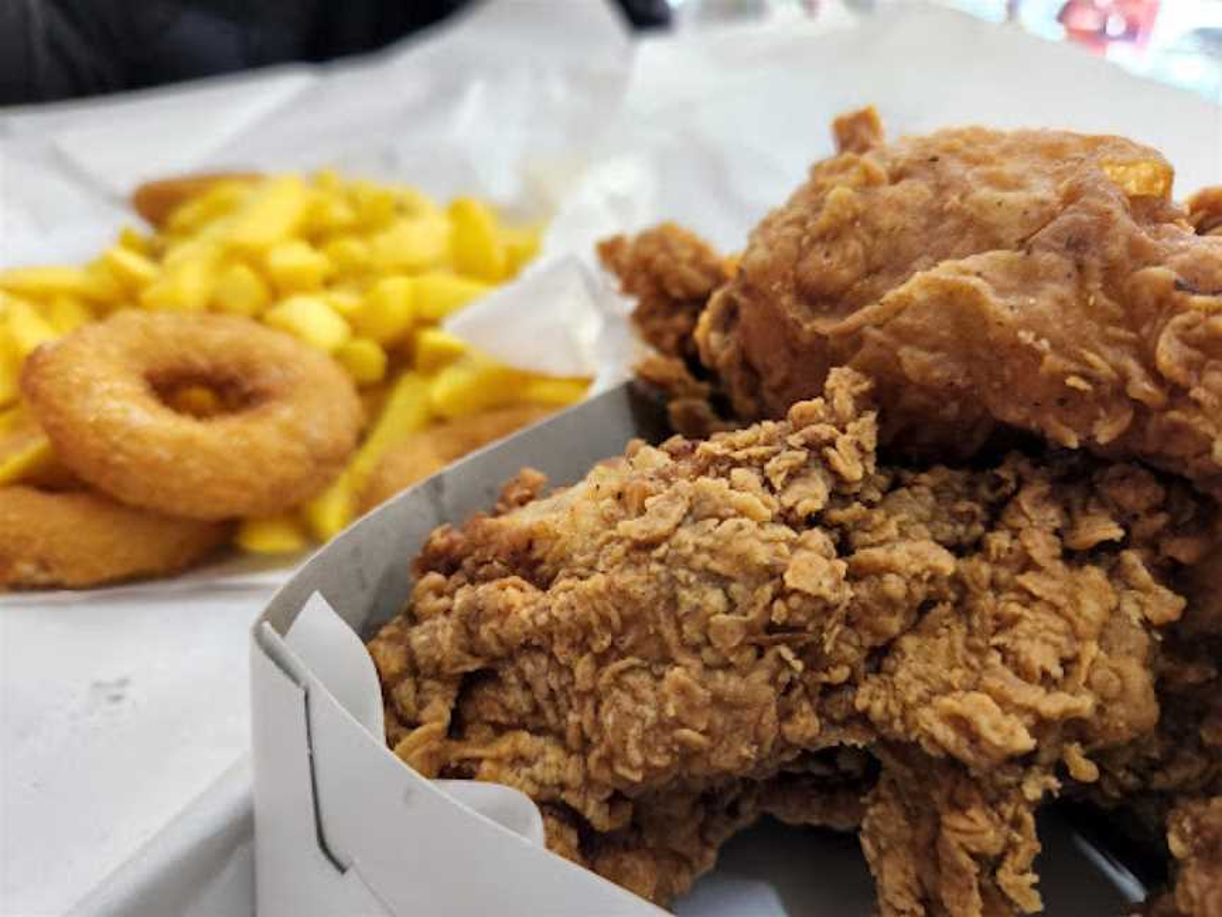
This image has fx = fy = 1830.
What length does the onion ring located at [185, 447] have? No need to be exact. 3 inches, roughly.
What's the spatial distance between the french fry located at [369, 454] and the fried chicken piece located at [672, 317]? No need to be exact. Best guess: 3 inches.
